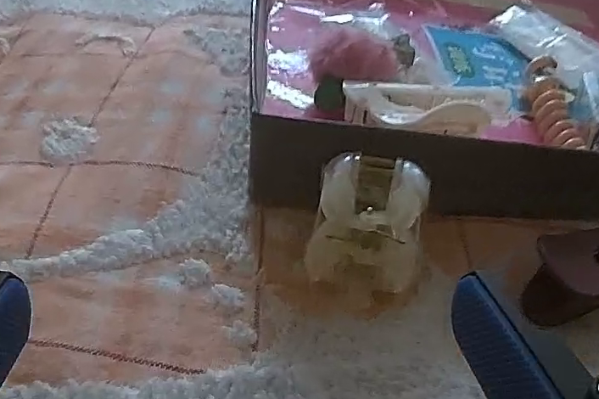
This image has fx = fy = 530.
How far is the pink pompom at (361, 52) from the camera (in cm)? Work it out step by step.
Actual span ≈ 3.6 cm
Opposite edges: (309, 53), (394, 52)
Apparent span = sqrt((394 - 309)^2 + (53 - 52)^2) = 85 px
Depth = focal length * actual span / apparent span = 530 * 3.6 / 85 = 22.4 cm
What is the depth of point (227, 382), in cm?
13.1
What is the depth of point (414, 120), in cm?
17.9
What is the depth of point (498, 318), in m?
0.087
